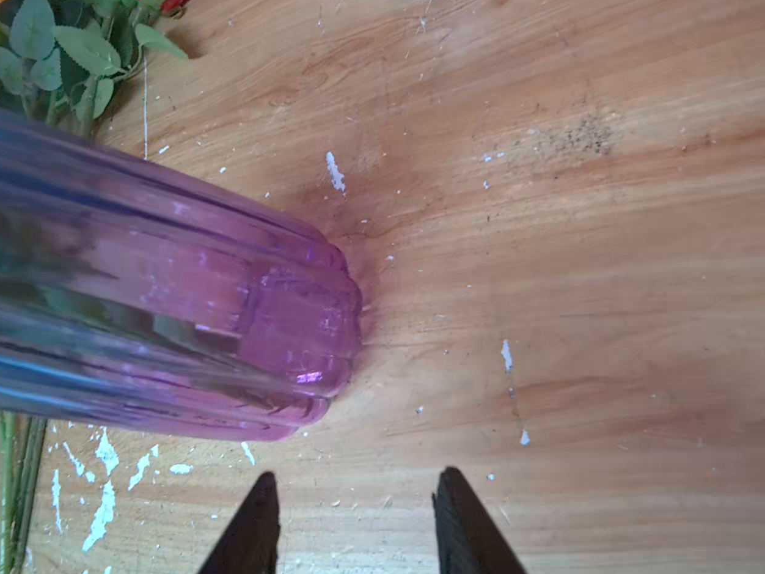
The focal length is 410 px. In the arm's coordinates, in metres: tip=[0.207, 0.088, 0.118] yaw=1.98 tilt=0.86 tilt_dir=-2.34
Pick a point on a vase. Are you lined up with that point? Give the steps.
Vase: pixel (232, 313)
Spot straight below the gripper: (450, 442)
Gap right in the image ≈ -0.054 m
Gap up in the image ≈ 0.044 m
Image right, in the arm's axes = (cos(yaw), sin(yaw)) = (cos(1.98), sin(1.98)) = (-0.398, 0.917)
Image up, in the arm's axes = (-sin(yaw), cos(yaw)) = (-0.917, -0.398)
Move = gap right × image right + gap up × image up = -0.054 × (-0.398, 0.917) + 0.044 × (-0.917, -0.398) = (-0.019, -0.067) m
New position = tip + move = (0.207, 0.088) + (-0.019, -0.067) = (0.188, 0.021) m
Distance to move = √((-0.019)² + (-0.067)²) = 0.070 m
Lined up (within 0.02 m)? 0.070 ≥ 0.02, so no
